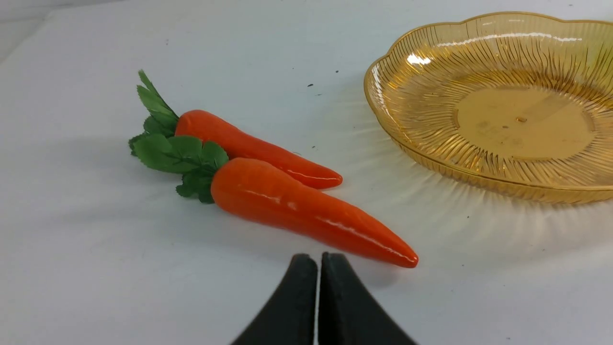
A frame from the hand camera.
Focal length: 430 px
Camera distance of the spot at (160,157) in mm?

287 millimetres.

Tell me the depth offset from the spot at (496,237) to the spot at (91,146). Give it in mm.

96 millimetres.

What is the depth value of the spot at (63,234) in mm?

289 millimetres.

